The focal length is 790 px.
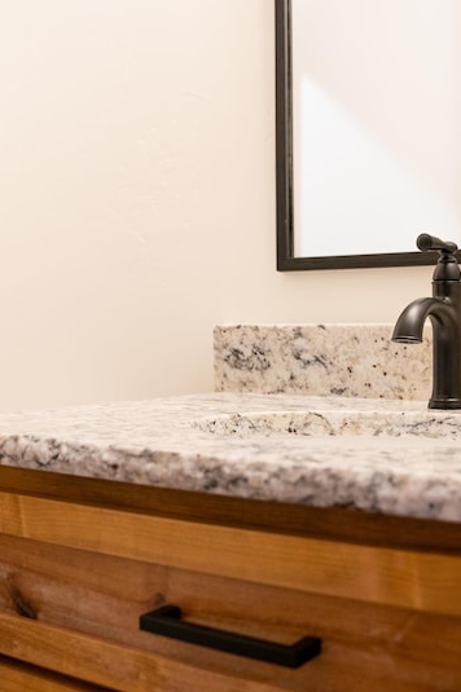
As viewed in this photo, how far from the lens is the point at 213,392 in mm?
1331

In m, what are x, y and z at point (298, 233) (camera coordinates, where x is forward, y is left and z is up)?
(1.27, -0.11, 0.18)

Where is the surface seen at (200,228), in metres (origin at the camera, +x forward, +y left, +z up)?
(1.39, 0.05, 0.21)

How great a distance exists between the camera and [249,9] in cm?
133

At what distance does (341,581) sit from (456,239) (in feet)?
2.24

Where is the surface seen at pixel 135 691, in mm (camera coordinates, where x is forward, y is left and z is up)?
(709, 82, -299)

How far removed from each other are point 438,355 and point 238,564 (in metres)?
0.48

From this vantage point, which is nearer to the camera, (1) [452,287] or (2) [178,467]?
(2) [178,467]

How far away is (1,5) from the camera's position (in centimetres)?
167

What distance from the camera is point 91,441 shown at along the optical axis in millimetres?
717

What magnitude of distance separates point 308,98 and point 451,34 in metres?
0.25

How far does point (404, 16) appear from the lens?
118 cm

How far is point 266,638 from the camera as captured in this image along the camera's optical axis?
631 mm

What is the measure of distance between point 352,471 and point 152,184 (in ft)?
3.26

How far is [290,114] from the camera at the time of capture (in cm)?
128

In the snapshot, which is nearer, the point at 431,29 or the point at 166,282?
the point at 431,29

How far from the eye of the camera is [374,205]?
1.21 meters

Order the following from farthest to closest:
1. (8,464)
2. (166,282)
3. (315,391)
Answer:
(166,282)
(315,391)
(8,464)

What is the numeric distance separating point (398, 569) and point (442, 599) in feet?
0.12

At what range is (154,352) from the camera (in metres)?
1.44

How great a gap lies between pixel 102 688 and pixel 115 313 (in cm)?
84

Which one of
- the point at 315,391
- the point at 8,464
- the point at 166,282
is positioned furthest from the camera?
the point at 166,282
